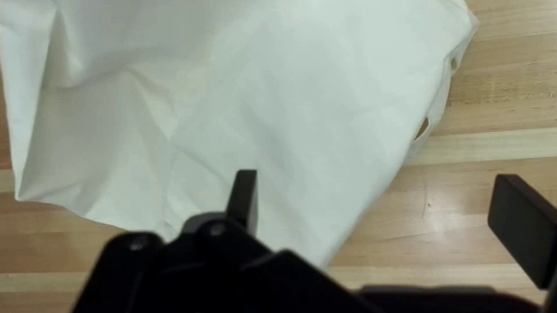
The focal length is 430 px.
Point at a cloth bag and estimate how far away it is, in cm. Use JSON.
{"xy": [216, 52], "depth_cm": 36.9}
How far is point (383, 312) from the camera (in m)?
0.081
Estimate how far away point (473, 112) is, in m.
0.365
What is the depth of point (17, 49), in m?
0.324
